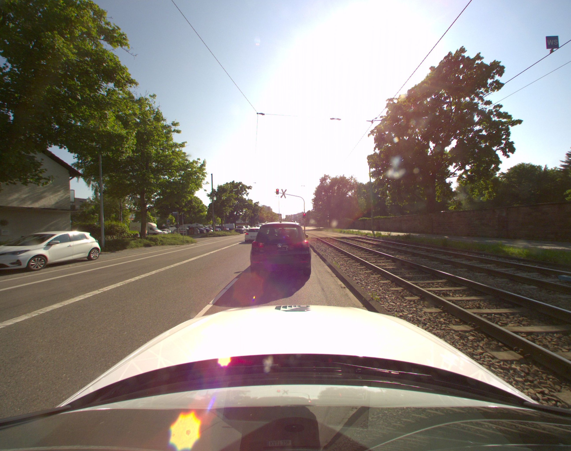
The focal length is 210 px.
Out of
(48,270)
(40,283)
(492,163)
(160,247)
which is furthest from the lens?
(492,163)

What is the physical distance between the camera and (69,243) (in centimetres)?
1008

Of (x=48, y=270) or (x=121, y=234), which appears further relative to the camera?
(x=121, y=234)

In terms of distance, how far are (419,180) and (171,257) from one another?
818 inches

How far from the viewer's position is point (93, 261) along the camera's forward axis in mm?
11140

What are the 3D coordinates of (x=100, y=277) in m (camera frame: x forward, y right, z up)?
(6.68, -5.91, -1.65)

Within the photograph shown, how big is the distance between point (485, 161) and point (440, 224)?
666cm

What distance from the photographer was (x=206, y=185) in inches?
968

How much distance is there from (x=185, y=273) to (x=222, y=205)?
110 feet

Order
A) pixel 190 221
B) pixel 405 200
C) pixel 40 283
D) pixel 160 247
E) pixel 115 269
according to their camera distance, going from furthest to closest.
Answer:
pixel 190 221 > pixel 405 200 > pixel 160 247 > pixel 115 269 > pixel 40 283

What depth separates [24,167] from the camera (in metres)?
9.41

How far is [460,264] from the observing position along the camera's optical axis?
737 centimetres

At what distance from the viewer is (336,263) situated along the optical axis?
817 centimetres

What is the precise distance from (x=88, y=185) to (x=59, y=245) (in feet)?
71.9

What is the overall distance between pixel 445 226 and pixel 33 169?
28.1 metres

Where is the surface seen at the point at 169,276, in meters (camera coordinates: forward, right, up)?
(6.47, -3.63, -1.56)

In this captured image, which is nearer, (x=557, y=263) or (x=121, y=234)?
(x=557, y=263)

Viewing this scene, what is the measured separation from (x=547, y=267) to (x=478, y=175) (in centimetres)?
1768

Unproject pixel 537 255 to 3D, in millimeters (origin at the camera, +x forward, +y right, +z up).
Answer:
(7337, 8508, -1051)

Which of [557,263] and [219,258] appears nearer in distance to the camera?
[557,263]

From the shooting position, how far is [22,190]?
16.0 meters

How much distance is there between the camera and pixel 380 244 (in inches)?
628

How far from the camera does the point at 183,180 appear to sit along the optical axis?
19300 millimetres
